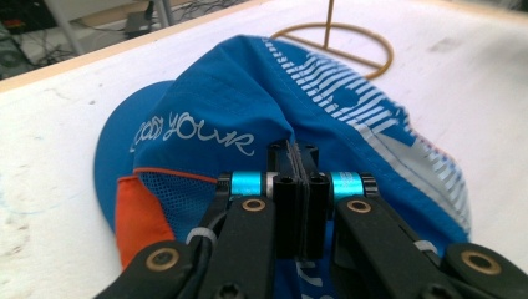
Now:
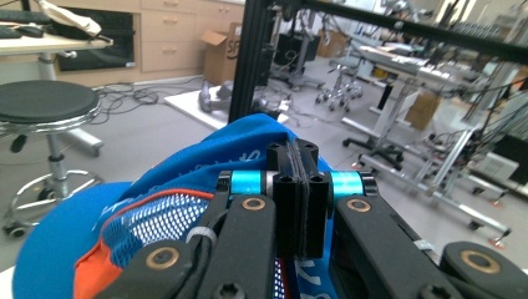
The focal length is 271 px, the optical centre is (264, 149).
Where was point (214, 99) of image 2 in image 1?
out of view
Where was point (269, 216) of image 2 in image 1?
on the gripper
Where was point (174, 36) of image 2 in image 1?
out of view
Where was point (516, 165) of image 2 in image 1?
out of view
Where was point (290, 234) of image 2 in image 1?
on the gripper
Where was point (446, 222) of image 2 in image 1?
out of view
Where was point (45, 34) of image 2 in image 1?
out of view
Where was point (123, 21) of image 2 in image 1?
out of view
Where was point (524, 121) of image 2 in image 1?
out of view
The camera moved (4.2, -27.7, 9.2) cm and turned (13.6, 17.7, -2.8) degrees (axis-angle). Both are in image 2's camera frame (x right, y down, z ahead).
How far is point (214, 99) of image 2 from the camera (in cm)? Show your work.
In image 1: out of view, so can't triangulate
Depth: about 229.6 cm
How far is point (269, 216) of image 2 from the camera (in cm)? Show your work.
In image 1: it moves with the camera, so can't triangulate
Depth: about 6.8 cm
